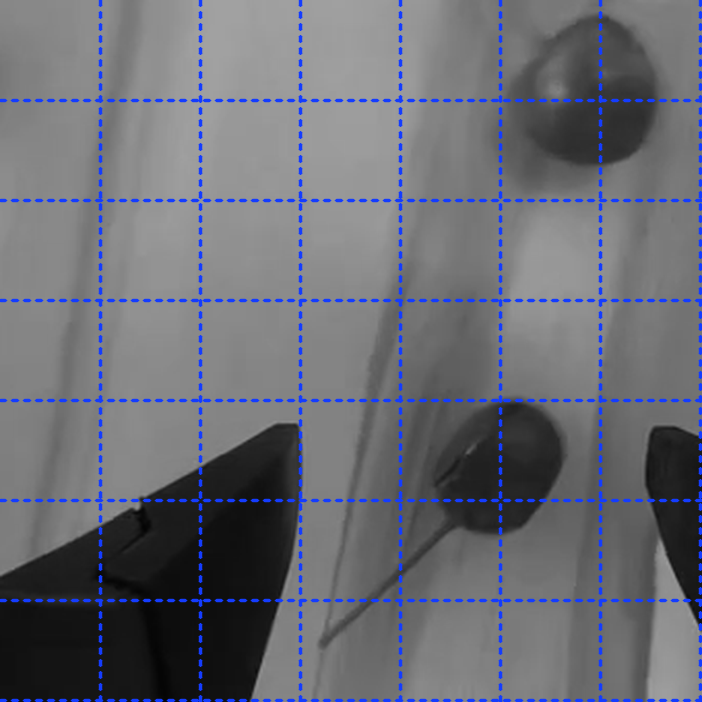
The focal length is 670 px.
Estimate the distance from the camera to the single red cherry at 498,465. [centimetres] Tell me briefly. Approximately 11.6 cm.
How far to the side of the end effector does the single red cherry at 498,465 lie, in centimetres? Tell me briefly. Just about 0.4 cm to the right.
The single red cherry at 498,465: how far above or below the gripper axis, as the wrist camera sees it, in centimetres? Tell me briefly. Approximately 0.5 cm down.
